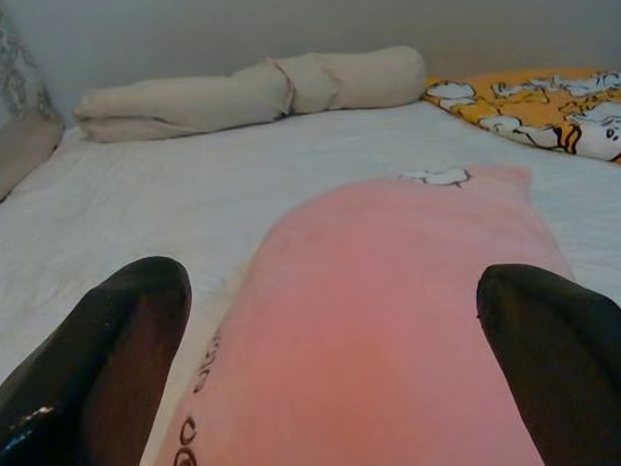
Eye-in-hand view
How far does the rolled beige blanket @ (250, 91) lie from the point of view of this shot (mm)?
1014 millimeters.
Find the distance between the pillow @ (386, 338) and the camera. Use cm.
20.9 centimeters.
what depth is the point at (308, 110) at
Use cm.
110.4 centimeters.
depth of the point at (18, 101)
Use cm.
96.9 centimeters.
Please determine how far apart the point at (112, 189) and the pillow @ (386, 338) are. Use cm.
68.9 centimeters.
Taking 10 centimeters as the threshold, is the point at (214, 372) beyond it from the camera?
Yes.
